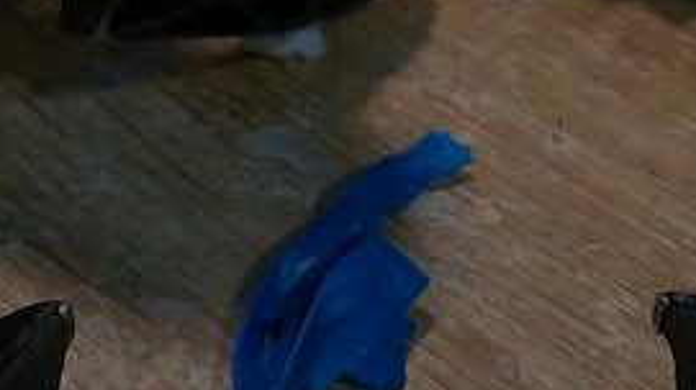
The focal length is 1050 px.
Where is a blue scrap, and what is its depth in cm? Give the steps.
Pixel: (332, 283)
Edges: (265, 262), (415, 307)
Span in the image = √((415 − 265)² + (307 − 262)²) = 157 px
True span ≈ 2.4 cm
Distance from the camera = focal length × true span ÷ span in the image = 1050 × 2.4 ÷ 157 = 16.1 cm
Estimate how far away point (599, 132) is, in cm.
19.6
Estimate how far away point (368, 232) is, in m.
0.167
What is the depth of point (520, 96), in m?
0.202
